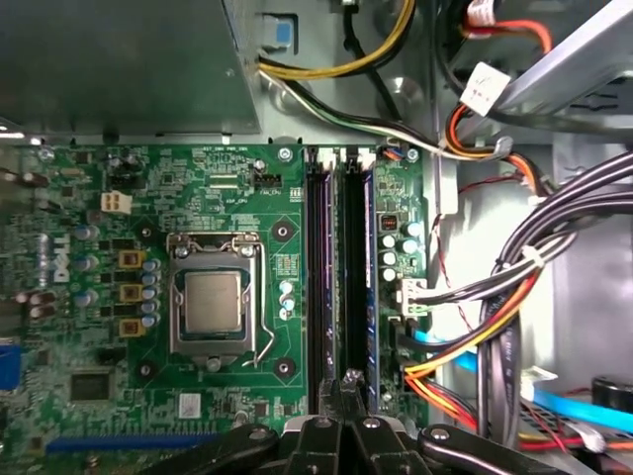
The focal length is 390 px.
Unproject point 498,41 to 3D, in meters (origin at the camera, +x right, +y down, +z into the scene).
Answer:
(0.096, -0.105, 0.203)

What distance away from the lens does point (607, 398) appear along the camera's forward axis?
0.676 feet

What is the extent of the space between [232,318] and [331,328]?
0.176 ft

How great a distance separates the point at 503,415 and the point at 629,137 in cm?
12.6

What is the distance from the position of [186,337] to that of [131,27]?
14.8 centimetres

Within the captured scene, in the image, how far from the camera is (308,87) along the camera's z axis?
0.235 metres

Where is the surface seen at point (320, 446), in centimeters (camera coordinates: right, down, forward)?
(0.1, 4.7, 9.0)

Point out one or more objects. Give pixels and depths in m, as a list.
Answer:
- green motherboard (227, 178): 0.221 m
- ram (367, 278): 0.203 m
- processor socket (214, 302): 0.211 m

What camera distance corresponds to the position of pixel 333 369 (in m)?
0.214

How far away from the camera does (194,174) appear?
0.722 ft

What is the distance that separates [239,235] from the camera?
21.8 cm

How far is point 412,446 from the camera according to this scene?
9.8cm

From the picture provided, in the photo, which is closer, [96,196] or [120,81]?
[120,81]

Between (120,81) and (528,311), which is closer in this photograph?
(120,81)

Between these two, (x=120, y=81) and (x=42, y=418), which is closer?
(x=120, y=81)

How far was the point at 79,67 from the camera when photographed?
15.0 cm

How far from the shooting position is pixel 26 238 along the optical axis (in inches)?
8.42

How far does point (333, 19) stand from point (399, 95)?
62 millimetres
